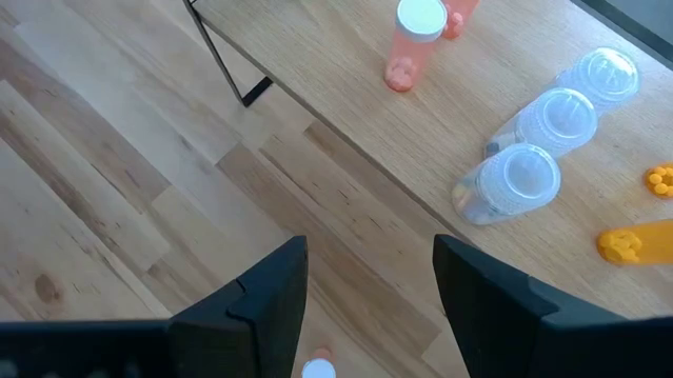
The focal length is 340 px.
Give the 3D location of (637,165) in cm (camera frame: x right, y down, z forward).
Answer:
(20.1, -1.6, 22.1)

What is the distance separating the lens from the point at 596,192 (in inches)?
8.53

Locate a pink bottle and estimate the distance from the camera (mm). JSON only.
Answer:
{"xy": [413, 37], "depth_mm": 177}

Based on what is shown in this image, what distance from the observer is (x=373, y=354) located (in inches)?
12.98

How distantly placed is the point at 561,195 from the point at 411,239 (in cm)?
16.4

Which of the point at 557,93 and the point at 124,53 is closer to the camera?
the point at 557,93

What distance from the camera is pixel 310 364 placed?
268 mm

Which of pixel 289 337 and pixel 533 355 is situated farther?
pixel 289 337

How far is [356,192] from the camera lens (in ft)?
1.205

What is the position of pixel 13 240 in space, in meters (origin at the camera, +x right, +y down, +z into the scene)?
(-0.326, 0.052, 0.348)

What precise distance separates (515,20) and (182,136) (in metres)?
0.335

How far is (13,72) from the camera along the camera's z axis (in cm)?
39.2

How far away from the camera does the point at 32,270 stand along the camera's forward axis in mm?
341

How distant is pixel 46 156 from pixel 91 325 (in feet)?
1.448

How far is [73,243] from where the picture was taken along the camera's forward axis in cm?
34.8

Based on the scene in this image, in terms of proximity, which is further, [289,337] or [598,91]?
[598,91]

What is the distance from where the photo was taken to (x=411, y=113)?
22.9 centimetres

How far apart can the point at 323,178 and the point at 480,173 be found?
0.724 ft
